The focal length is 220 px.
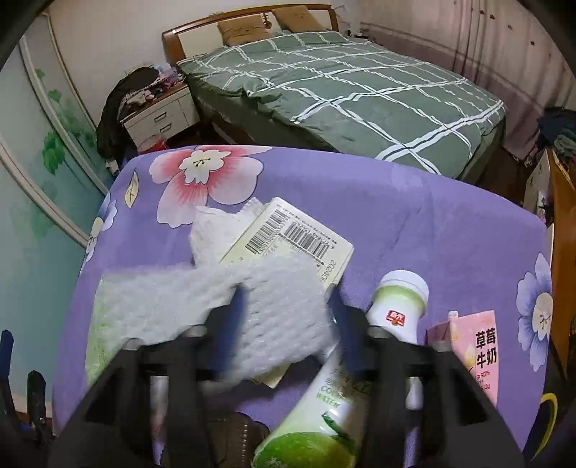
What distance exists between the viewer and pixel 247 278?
0.414 feet

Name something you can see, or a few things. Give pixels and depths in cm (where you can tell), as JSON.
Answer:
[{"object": "green-and-white bottle", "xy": [324, 400]}, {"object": "white bubble-wrap sheet", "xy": [281, 313], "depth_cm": 11.6}, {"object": "pink milk carton", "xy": [475, 346]}, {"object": "small white bottle", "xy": [400, 306], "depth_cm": 11.8}, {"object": "barcoded box", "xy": [288, 238], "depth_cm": 15.4}, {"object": "white paper towel", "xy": [212, 230], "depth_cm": 18.1}]

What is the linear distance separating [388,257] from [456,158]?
56.1cm

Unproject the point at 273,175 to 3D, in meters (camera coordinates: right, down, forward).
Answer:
(-0.012, -0.059, 0.215)

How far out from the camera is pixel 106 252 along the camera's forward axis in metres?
0.207

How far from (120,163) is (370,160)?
193.4 cm

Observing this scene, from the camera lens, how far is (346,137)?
21.47 inches

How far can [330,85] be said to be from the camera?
77.0 cm

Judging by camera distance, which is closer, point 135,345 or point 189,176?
point 135,345

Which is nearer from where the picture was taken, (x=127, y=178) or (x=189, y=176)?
(x=189, y=176)

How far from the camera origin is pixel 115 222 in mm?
228

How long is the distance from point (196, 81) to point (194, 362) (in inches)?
65.71

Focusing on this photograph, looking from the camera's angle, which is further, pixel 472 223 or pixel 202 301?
pixel 472 223

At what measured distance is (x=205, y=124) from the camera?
1581 mm

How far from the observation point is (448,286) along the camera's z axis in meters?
0.150

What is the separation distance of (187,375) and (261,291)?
7.2 centimetres

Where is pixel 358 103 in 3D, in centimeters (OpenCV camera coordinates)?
(25.6, -46.9, 65.3)

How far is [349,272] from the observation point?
6.74 inches
